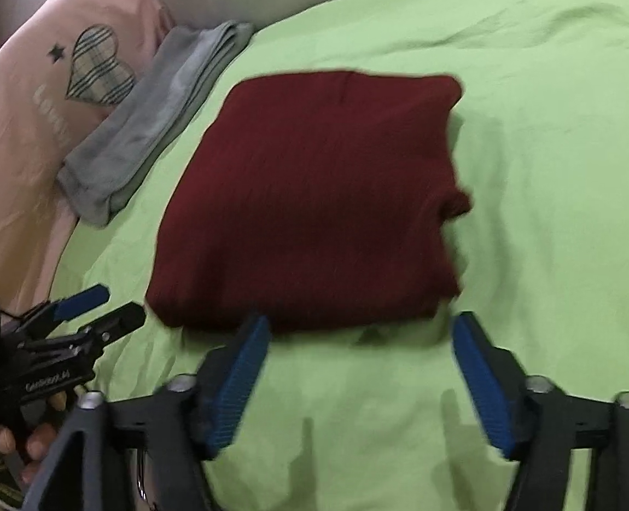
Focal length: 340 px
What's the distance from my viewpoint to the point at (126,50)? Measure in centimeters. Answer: 60.5
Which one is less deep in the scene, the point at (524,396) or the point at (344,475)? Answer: point at (524,396)
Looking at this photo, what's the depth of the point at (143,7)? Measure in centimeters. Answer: 58.6
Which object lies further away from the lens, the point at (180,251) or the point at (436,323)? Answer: point at (180,251)
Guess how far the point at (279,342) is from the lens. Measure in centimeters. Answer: 22.0
